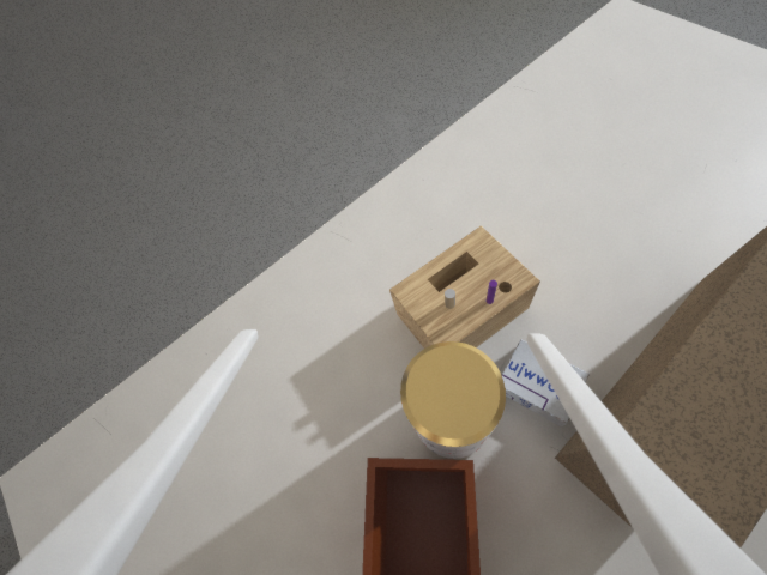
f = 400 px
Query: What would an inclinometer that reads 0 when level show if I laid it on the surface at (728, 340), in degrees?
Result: approximately 0°
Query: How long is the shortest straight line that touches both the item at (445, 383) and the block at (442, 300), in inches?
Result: approximately 0.4 inches
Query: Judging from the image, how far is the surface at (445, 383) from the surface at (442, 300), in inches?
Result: approximately 4.2 inches
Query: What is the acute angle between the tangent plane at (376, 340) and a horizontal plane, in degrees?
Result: approximately 0°
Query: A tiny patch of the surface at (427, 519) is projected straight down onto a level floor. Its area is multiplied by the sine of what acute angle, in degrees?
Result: approximately 90°
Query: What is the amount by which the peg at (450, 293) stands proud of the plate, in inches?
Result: approximately 0.8 inches
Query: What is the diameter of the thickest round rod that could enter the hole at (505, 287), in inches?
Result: approximately 0.4 inches
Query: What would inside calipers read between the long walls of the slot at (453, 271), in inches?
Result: approximately 0.7 inches
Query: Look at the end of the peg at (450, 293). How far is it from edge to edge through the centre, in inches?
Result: approximately 0.3 inches
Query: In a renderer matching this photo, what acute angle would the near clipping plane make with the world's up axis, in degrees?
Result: approximately 62°
